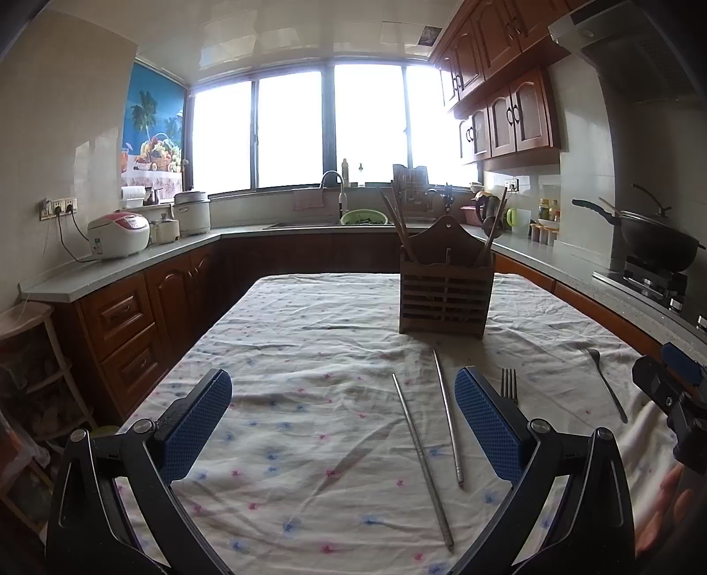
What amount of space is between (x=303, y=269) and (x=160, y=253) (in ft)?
2.725

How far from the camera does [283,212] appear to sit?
2.050 m

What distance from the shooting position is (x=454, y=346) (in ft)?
1.232

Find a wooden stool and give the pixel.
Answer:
(26,319)

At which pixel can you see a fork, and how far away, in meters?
(507, 384), 0.270 meters

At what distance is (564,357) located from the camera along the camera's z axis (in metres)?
0.305

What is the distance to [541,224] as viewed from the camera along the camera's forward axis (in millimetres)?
1025

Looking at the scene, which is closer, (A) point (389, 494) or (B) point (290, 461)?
(A) point (389, 494)

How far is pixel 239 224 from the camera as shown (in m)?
2.110

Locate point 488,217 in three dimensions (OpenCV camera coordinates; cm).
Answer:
(94.2, -46.0, 151.0)

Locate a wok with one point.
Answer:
[650, 234]

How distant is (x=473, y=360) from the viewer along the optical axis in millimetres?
337

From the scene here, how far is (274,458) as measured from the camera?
20.3 centimetres

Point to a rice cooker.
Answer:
(117, 234)

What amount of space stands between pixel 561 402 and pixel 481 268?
22.4 centimetres

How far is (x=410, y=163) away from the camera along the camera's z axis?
6.734ft

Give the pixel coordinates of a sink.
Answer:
[302, 225]

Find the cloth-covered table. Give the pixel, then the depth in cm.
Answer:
(309, 335), 42.6 cm

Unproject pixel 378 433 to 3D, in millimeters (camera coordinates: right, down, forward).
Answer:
(36, 136, 232)

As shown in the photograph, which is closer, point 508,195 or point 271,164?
point 508,195

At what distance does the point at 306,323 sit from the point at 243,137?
2.264m

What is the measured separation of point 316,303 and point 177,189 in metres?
2.231

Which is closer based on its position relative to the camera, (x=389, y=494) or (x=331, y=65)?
(x=389, y=494)
